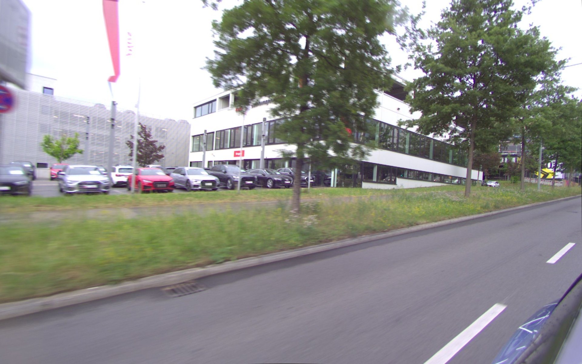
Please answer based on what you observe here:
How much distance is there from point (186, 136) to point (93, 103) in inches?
641

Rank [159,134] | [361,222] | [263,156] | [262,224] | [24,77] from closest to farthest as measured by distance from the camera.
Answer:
[24,77] → [262,224] → [361,222] → [263,156] → [159,134]

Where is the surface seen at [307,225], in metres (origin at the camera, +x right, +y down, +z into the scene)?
(0.52, 1.16, 7.77)

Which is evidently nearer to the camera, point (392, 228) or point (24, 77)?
point (24, 77)

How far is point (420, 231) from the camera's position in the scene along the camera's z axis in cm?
866

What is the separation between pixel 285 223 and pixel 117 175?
17.5m

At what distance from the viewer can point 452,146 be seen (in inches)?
677

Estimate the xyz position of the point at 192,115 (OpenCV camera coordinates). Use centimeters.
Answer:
(-1521, -972, 4823)

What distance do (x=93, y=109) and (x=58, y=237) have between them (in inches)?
2152

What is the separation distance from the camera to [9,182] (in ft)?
41.4

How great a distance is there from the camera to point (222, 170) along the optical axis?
21.4 metres

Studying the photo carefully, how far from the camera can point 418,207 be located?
472 inches

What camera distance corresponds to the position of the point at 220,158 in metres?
40.2

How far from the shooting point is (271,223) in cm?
713

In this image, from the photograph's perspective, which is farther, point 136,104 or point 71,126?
point 71,126

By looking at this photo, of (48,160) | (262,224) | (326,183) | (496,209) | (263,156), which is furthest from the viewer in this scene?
(48,160)

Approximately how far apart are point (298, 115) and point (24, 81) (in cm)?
535

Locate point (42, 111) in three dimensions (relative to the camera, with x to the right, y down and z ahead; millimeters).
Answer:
(-37149, -9788, 45692)

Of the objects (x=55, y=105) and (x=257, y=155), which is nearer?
(x=257, y=155)

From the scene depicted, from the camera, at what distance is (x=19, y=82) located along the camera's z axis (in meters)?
4.62

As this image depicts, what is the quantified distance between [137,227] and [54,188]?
16.2m

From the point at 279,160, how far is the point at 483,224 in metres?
7.64

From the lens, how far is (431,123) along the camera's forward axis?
16256 mm
